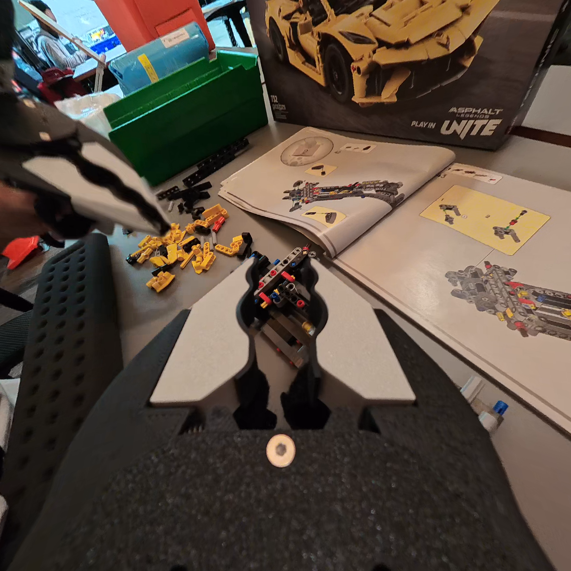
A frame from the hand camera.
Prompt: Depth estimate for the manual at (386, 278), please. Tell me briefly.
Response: The camera is separated from the manual at (386, 278) by 0.215 meters.

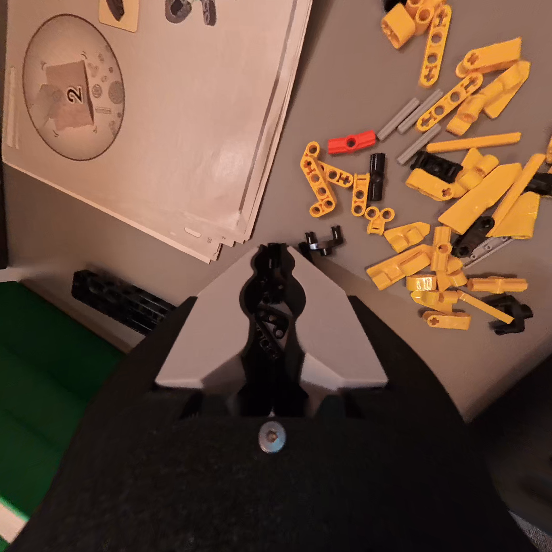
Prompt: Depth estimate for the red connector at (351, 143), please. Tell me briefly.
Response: The camera is separated from the red connector at (351, 143) by 0.130 meters.

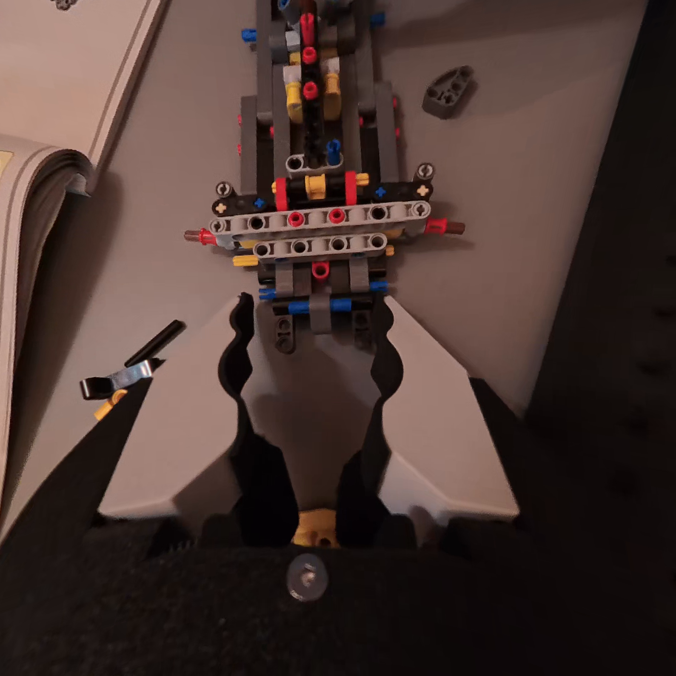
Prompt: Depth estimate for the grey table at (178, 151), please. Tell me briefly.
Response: The camera is separated from the grey table at (178, 151) by 0.167 meters.

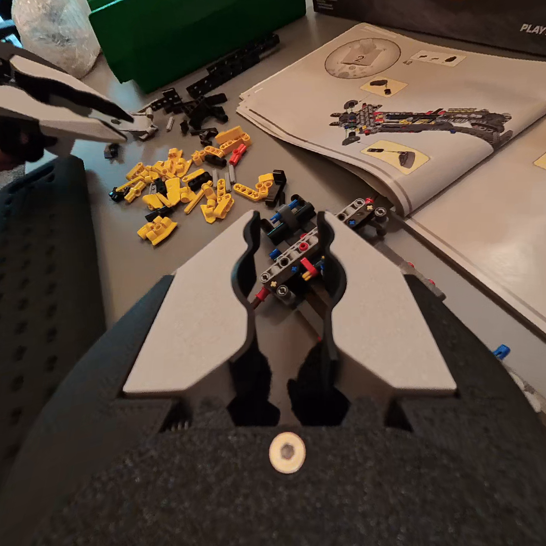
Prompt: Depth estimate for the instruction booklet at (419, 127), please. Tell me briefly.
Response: The camera is separated from the instruction booklet at (419, 127) by 0.222 meters.

